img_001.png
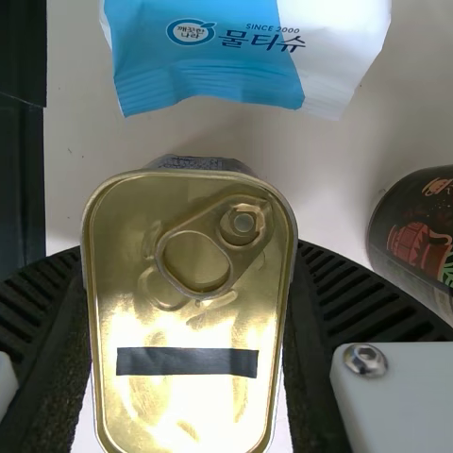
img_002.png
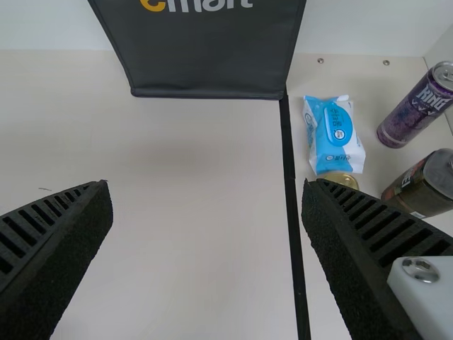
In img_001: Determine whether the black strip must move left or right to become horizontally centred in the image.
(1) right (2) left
1
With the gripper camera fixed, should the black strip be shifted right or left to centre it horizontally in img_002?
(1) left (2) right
1
